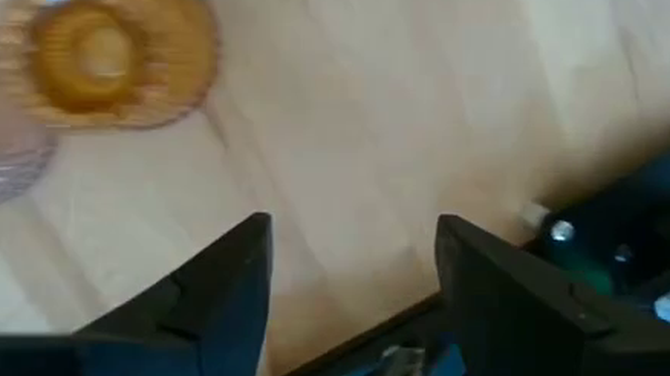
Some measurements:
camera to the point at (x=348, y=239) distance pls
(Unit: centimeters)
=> It's about 24.4 centimeters away.
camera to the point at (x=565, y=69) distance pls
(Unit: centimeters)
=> It's about 24.5 centimeters away.
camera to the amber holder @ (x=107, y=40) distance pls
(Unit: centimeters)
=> It's about 11.2 centimeters away.
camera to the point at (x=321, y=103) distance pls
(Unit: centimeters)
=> It's about 22.0 centimeters away.
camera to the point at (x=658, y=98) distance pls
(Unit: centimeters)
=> It's about 26.4 centimeters away.
